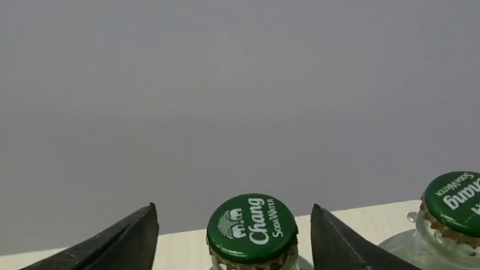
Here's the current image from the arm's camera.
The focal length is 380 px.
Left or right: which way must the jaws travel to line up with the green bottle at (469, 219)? right
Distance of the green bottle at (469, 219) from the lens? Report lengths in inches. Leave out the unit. 4.3
